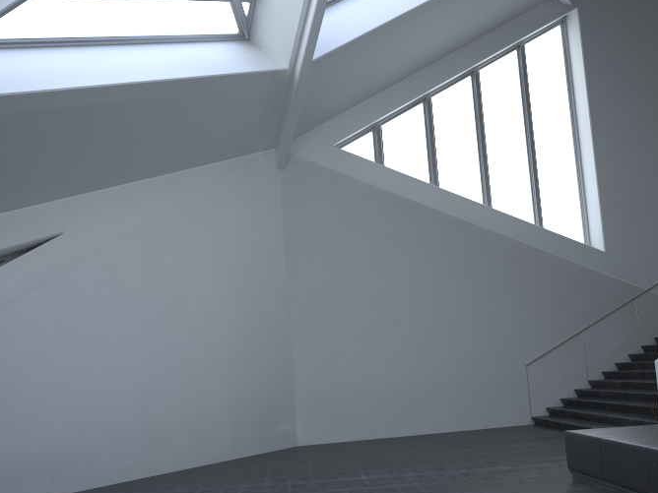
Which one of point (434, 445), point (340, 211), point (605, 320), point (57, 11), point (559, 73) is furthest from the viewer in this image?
point (559, 73)

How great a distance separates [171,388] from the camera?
45.9ft

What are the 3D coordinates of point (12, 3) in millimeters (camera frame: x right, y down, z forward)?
(-3296, -2531, 9035)

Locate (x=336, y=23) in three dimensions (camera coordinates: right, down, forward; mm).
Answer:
(141, -4351, 17062)

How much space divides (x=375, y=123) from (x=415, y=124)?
101 cm

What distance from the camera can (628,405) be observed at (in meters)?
15.3

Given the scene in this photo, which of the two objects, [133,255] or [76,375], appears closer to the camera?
[76,375]

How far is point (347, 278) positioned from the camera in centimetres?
1797

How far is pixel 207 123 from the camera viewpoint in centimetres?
1486

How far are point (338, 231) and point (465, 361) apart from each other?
387cm

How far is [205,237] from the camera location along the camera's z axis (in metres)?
15.3

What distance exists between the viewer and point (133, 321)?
43.9 feet

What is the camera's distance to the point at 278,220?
17557 mm

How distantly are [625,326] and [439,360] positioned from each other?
473cm

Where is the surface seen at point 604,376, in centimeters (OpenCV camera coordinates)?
(611, 289, 1954)

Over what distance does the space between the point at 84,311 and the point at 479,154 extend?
10735 millimetres

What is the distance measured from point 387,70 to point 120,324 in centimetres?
844

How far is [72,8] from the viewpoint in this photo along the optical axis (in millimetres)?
12052

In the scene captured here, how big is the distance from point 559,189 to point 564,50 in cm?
346

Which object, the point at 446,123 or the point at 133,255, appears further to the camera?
the point at 446,123

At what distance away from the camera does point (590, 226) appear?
20.6 m

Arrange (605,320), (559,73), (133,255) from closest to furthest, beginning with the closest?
(133,255) → (605,320) → (559,73)

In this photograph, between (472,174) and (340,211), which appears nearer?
(340,211)
